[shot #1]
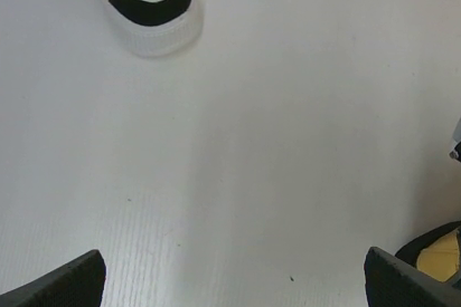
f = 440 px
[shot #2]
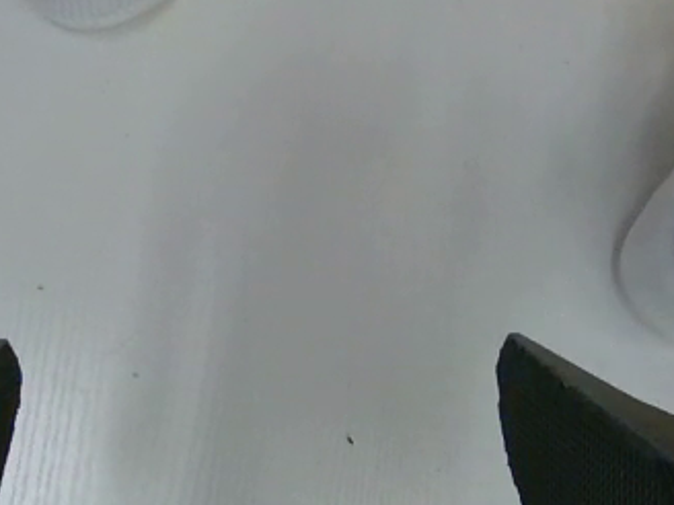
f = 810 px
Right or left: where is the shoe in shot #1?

Left.

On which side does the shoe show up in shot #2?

Right.

